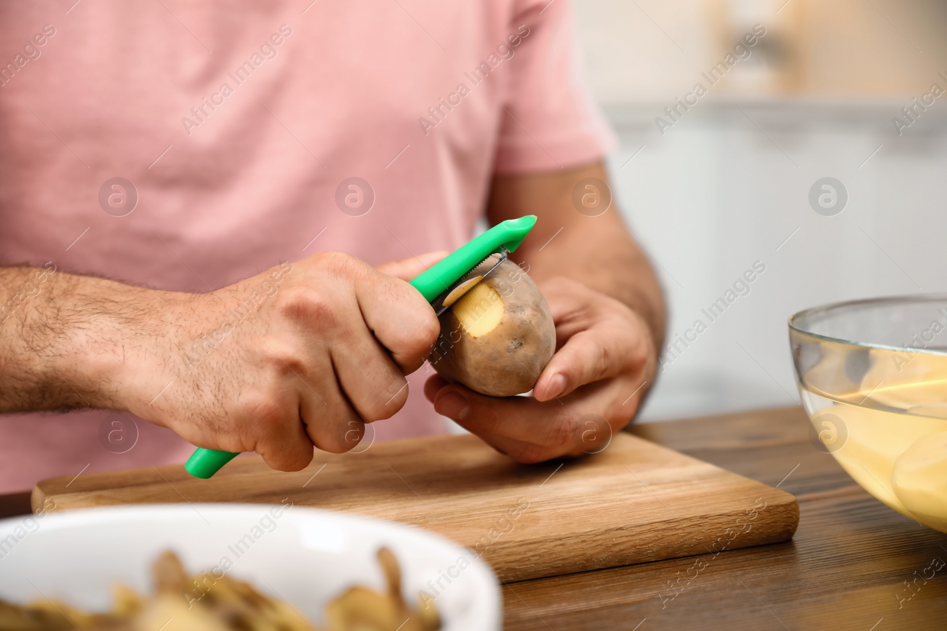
The spot at pixel <336, 282> lies at roughly 44.7 centimetres from the camera.
Measured from the camera, the wooden cutting board is 46.8 centimetres away.
The range from the camera to the green vegetable peeler is 46.8 centimetres.
